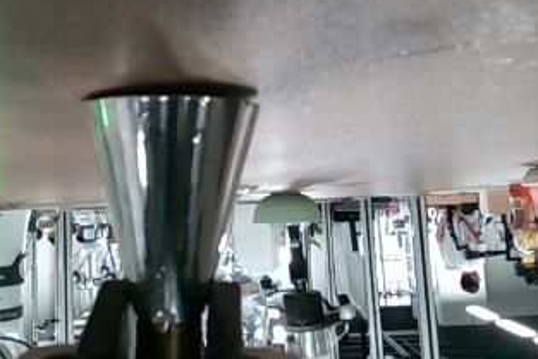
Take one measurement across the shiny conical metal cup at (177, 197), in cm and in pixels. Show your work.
Real size ≈ 4.8 cm
Edges: (172, 94), (184, 322)
Size in the image = √((184 − 172)² + (322 − 94)²) = 228 px
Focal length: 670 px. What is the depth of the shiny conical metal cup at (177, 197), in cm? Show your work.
Depth = focal length × real size ÷ size in the image = 670 × 4.8 ÷ 228 = 14.1 cm
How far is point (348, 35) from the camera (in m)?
0.10
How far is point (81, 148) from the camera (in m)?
0.25
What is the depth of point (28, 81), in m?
0.13
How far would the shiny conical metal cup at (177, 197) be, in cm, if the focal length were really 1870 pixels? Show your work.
Depth = focal length × real size ÷ size in the image = 1870 × 4.8 ÷ 228 = 39.4 cm
